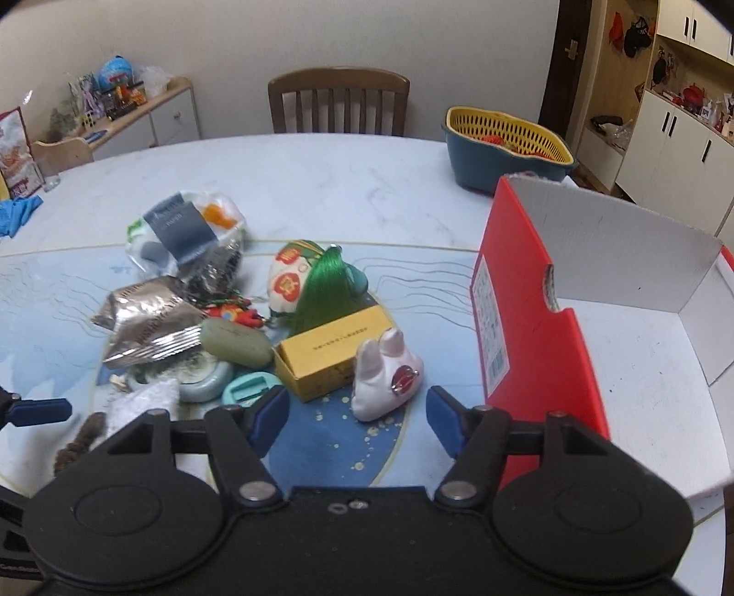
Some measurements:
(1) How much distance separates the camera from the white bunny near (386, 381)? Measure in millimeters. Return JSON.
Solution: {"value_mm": 189}
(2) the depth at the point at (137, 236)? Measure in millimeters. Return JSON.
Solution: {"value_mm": 267}
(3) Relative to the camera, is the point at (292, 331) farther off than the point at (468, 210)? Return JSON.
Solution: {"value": false}
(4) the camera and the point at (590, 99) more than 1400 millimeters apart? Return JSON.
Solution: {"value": true}
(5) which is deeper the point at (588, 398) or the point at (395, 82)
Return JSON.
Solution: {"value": "point at (395, 82)"}
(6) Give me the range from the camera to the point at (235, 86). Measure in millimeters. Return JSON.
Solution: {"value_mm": 977}
